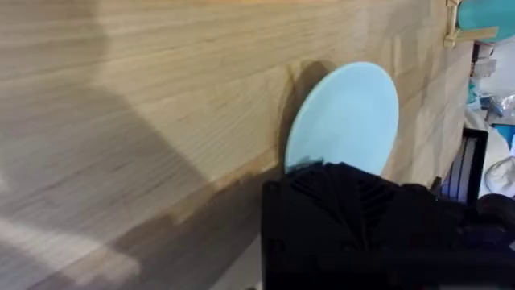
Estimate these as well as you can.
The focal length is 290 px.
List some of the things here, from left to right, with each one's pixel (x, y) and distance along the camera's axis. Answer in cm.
1. wooden rack: [454, 35]; 53.6 cm
2. white plastic bag: [500, 178]; 161.9 cm

